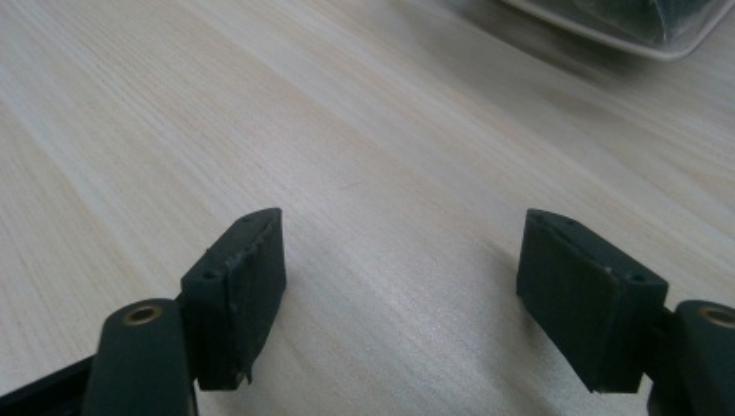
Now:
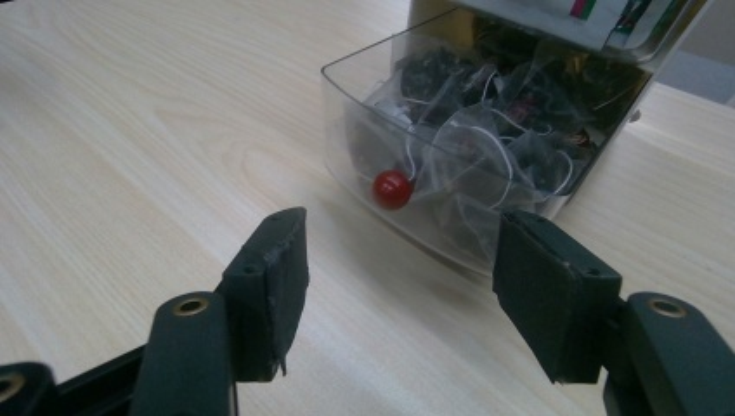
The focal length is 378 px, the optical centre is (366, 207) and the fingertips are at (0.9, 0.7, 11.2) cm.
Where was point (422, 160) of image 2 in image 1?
out of view
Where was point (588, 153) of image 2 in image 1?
out of view
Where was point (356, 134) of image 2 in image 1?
out of view
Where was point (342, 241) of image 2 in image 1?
[418, 40]
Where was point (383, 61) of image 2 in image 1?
out of view
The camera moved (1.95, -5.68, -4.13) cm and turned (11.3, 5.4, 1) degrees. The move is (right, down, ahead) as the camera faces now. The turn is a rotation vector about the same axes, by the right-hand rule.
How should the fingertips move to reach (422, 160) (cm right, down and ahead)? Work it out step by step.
Same point in image 1: out of view, so can't triangulate
Estimated depth ≈ 15.7 cm
Right of the camera = (x - centre x) × depth / focal length = (422 - 366) × 15.7 / 378 = 2.3 cm
Down from the camera = (y - centre y) × depth / focal length = (160 - 207) × 15.7 / 378 = -2.0 cm
Offset = (right, down, depth) - fingertips = (2.3, -2.0, 15.7) - (0.9, 0.7, 11.2) = (1.4, -2.7, 4.5) cm
Between the fingers? no
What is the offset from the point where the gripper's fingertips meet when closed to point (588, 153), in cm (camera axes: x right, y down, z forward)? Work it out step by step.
Same point in image 1: out of view, so can't triangulate
Estimated depth ≈ 19.5 cm
Right of the camera = (x - centre x) × depth / focal length = (588 - 366) × 19.5 / 378 = 11.5 cm
Down from the camera = (y - centre y) × depth / focal length = (153 - 207) × 19.5 / 378 = -2.8 cm
Offset = (right, down, depth) - fingertips = (11.5, -2.8, 19.5) - (0.9, 0.7, 11.2) = (10.6, -3.5, 8.3) cm
Between the fingers? no
